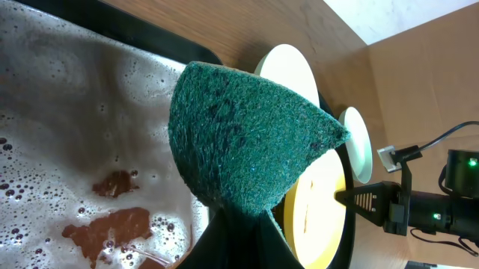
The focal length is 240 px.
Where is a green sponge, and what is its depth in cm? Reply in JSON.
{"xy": [250, 134], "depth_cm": 8.6}
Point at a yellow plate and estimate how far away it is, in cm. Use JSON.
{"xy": [315, 213], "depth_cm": 39.2}
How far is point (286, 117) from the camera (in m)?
0.089
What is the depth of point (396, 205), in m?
0.353
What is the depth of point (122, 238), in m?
0.178
